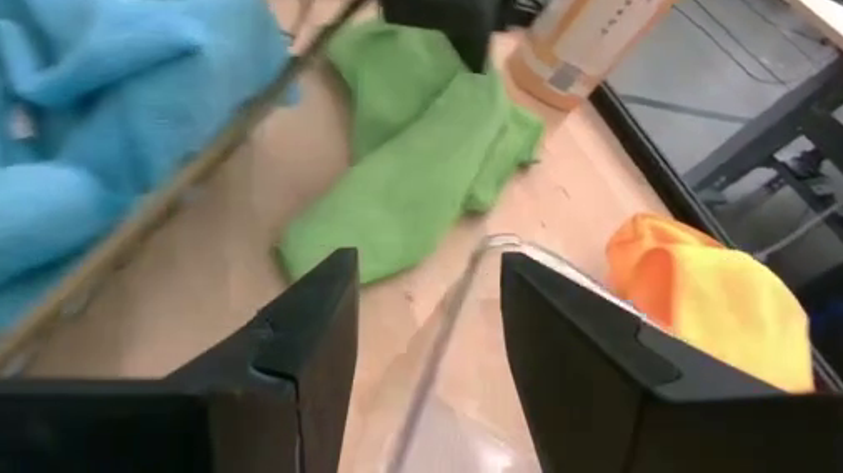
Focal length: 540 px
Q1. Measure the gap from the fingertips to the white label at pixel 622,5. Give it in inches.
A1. 15.2

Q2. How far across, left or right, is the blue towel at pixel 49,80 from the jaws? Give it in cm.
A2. 13.7 to the left

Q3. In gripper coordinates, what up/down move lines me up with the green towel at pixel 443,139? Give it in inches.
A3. 1.5 down

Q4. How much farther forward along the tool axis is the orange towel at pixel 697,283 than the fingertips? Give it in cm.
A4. 17.1

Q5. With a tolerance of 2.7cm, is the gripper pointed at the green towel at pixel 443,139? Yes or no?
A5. no

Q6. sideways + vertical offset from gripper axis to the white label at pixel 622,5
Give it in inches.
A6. 6.9 to the right; 1.3 up

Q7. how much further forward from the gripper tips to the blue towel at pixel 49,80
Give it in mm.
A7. 106

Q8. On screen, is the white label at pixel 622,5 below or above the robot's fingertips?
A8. above

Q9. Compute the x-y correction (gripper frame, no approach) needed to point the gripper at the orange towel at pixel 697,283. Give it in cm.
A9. 16.9 to the right; 11.0 down

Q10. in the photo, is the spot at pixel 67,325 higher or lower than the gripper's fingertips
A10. lower

